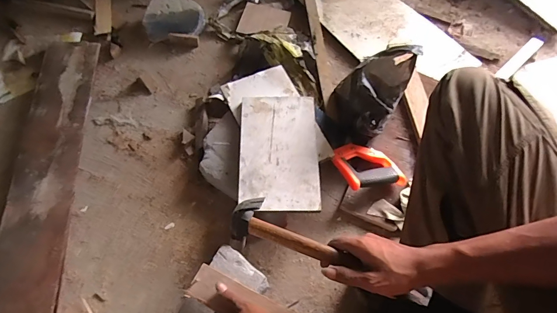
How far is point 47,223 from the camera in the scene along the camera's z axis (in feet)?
2.115

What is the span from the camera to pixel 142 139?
0.782 m

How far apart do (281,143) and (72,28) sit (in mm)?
651

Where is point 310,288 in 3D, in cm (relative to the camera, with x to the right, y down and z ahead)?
(6.1, 24.9, 66.5)

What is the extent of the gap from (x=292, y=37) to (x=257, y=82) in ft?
0.639

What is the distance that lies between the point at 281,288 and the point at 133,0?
2.767 feet

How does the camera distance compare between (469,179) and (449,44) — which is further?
(449,44)

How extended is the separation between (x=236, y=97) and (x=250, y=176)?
0.189 m

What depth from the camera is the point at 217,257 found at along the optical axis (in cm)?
61.2

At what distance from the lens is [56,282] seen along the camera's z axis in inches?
23.53

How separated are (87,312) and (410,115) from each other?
764 mm

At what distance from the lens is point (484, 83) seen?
1.690 ft

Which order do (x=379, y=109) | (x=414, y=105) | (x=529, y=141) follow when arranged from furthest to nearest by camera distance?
1. (x=414, y=105)
2. (x=379, y=109)
3. (x=529, y=141)

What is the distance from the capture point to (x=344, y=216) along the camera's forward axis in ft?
2.360

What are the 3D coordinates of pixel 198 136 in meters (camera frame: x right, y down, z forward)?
(-0.176, -0.043, 0.775)

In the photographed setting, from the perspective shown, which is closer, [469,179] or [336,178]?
[469,179]

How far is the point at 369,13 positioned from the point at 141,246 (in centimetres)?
82.8

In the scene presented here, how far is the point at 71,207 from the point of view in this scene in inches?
27.77

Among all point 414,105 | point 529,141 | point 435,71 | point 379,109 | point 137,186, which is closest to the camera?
point 529,141

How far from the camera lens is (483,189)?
478 mm

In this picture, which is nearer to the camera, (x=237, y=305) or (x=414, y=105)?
(x=237, y=305)

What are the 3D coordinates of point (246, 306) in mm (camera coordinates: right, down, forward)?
(-46, 217, 508)

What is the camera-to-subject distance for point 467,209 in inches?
19.41
